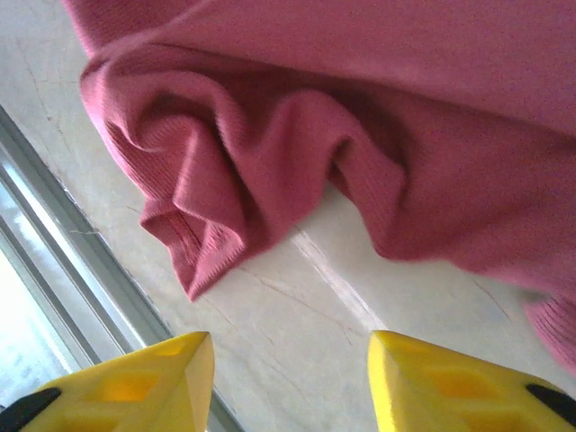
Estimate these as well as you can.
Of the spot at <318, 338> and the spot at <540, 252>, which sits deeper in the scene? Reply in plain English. The spot at <318, 338> sits farther back.
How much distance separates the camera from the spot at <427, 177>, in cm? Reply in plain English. Maybe 12.0 centimetres.
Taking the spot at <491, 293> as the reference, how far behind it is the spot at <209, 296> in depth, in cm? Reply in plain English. Close to 5.0 centimetres.
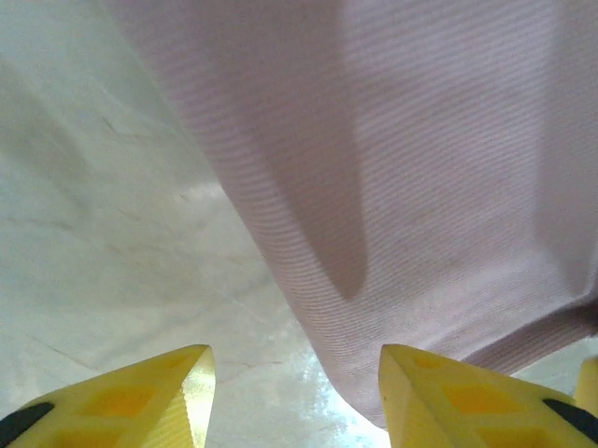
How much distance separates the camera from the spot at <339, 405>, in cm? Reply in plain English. Maybe 16.4 centimetres.
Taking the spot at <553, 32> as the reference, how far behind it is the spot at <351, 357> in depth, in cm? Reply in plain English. Close to 4.3 centimetres.
